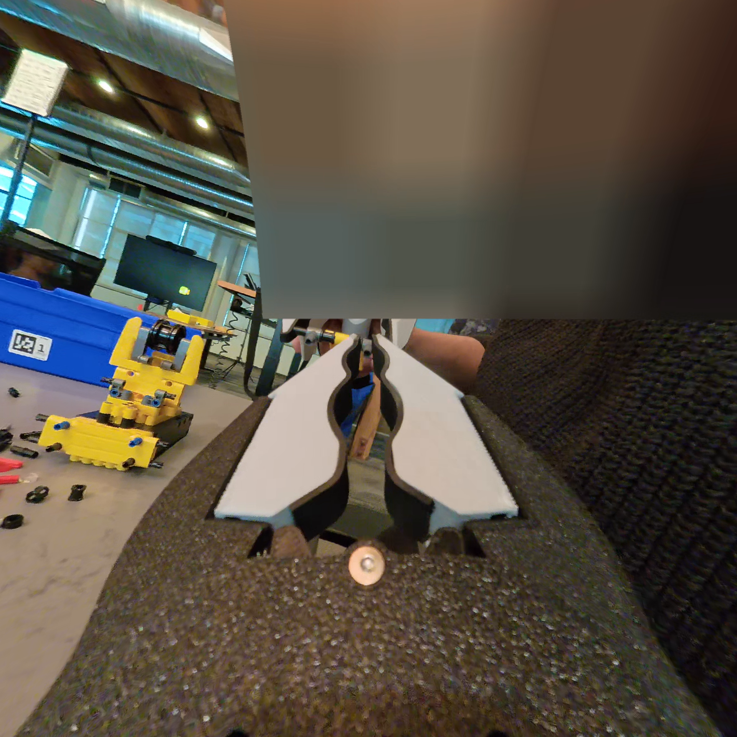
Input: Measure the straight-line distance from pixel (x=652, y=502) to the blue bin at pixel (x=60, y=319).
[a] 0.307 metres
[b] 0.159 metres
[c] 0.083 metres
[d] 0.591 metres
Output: [d]
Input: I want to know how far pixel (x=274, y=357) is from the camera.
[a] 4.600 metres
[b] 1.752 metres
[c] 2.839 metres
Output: [b]
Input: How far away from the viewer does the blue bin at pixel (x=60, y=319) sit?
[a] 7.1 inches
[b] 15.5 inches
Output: [b]
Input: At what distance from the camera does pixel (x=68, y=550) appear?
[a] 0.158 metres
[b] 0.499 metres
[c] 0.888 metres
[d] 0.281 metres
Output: [a]
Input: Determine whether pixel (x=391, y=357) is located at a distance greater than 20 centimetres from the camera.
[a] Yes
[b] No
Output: [b]
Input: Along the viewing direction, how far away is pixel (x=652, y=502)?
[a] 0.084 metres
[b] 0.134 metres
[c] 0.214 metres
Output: [b]
